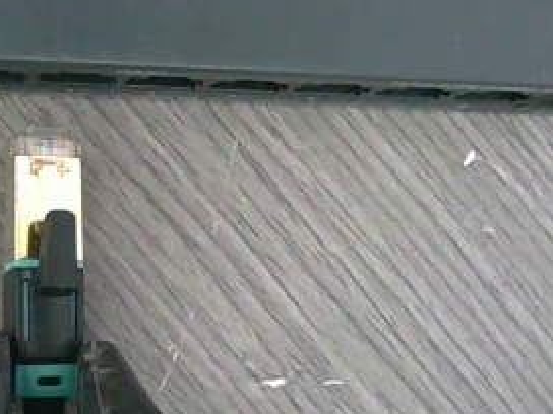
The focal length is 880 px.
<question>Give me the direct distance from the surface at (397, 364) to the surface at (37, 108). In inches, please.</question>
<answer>3.2</answer>
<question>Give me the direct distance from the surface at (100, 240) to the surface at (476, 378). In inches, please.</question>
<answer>3.0</answer>
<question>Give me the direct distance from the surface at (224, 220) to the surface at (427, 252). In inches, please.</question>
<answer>1.5</answer>
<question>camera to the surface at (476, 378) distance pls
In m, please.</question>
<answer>0.175</answer>
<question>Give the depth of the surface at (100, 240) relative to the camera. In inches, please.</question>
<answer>6.0</answer>
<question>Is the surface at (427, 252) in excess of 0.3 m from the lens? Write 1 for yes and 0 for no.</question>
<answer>0</answer>
